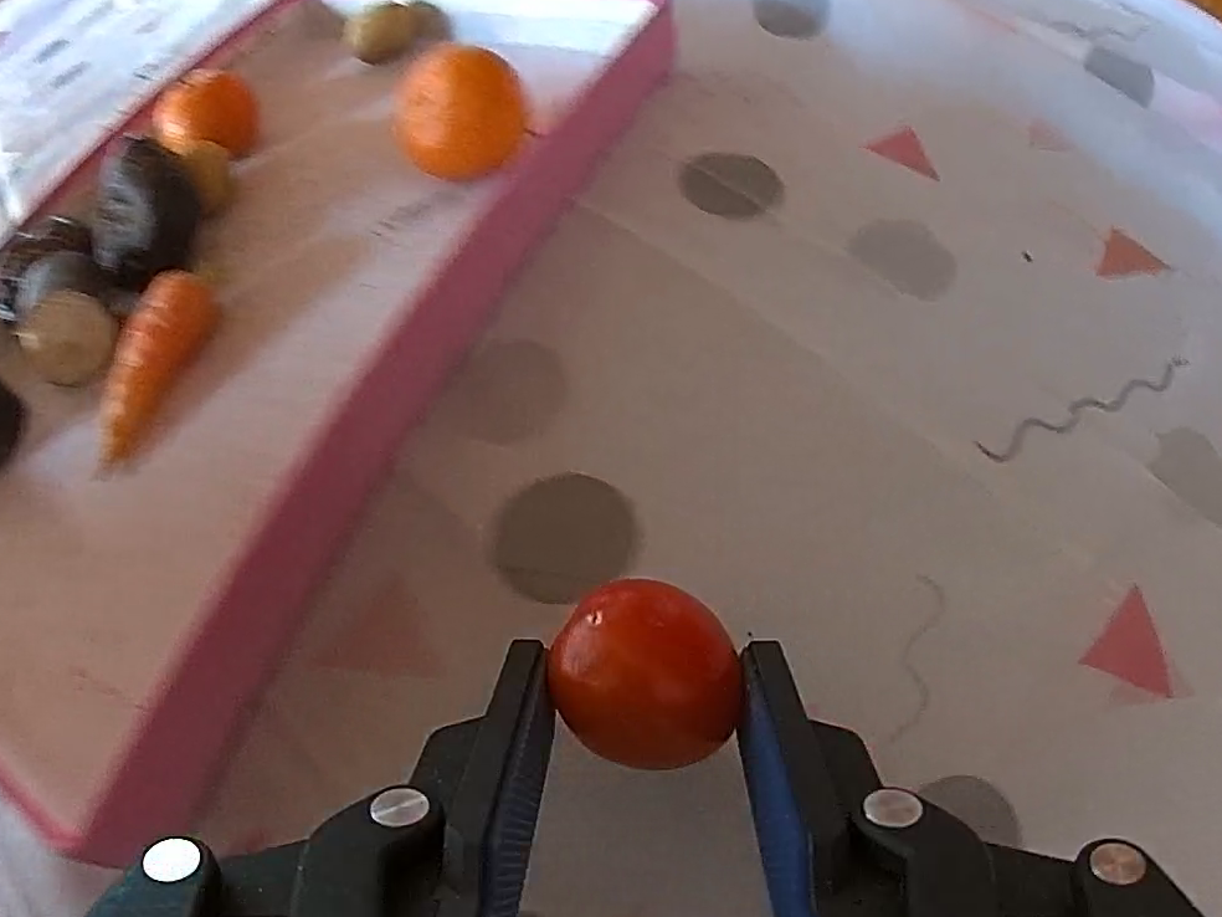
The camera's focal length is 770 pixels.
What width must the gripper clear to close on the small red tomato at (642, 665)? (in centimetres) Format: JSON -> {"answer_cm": 2.9}
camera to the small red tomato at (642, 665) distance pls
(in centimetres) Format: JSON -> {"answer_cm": 10.3}
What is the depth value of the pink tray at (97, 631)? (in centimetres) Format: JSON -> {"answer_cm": 14.8}
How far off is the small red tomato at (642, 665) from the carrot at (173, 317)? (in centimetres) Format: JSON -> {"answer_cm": 16.4}
